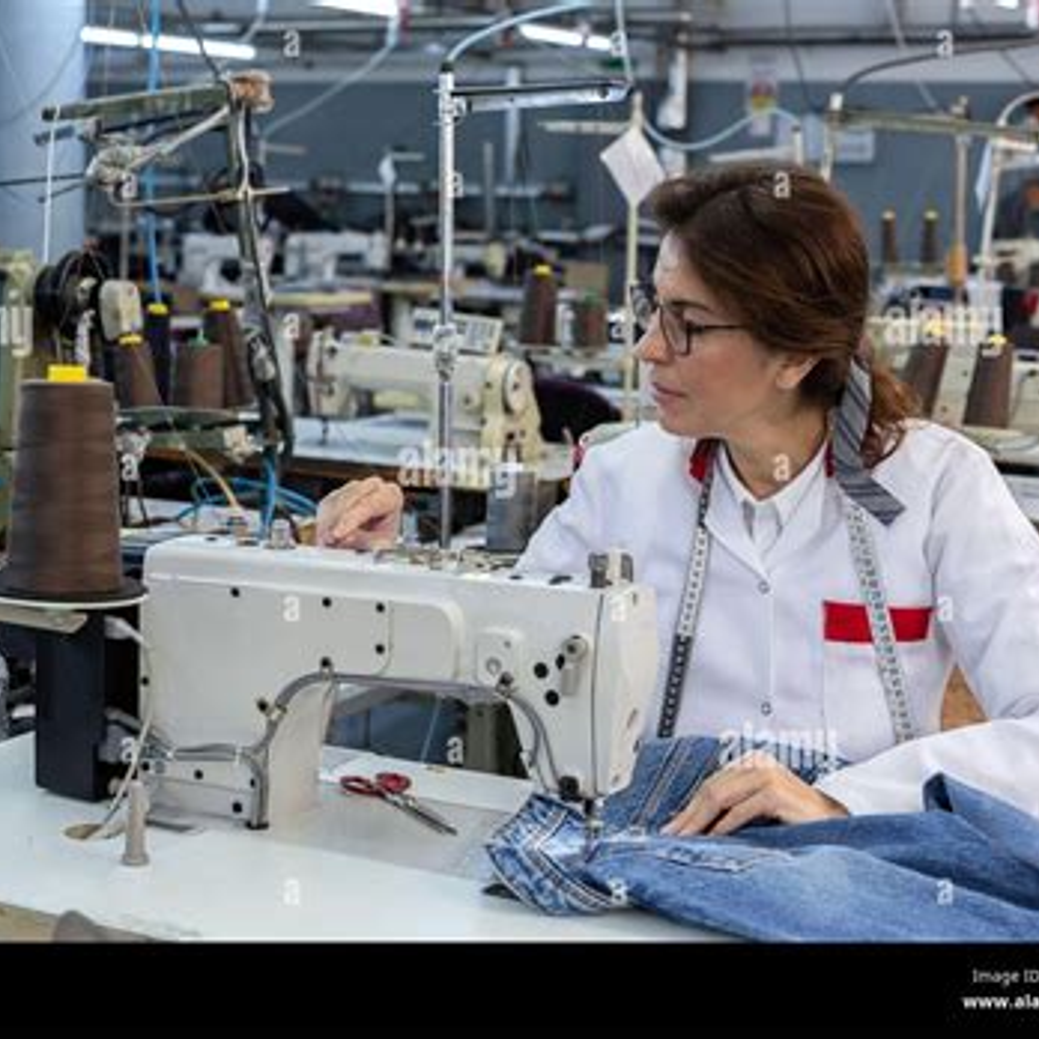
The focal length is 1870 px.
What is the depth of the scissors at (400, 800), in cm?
205.5
